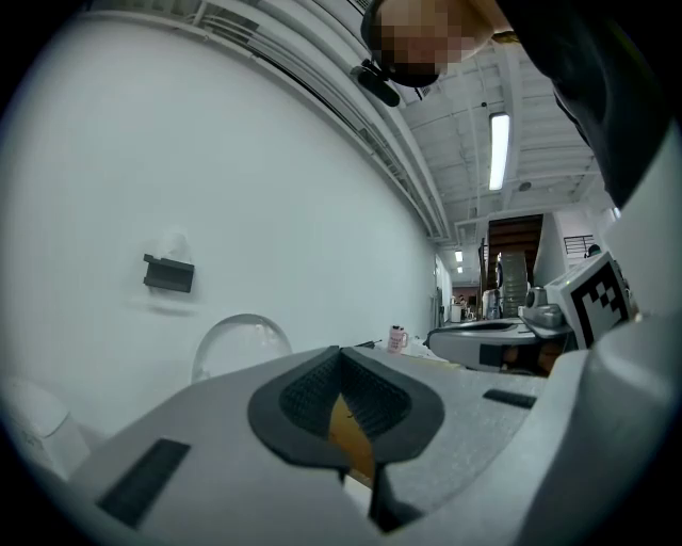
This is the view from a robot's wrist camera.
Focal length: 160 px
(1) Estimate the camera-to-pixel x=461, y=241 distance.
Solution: 3.37 meters.
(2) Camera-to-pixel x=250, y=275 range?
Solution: Estimated at 0.67 meters.
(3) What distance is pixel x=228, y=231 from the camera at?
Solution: Close to 0.61 meters.
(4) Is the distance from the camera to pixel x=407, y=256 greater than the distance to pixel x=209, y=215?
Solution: Yes
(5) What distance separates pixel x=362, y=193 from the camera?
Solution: Maybe 1.41 meters.
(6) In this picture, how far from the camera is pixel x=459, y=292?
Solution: I'd say 3.72 meters.
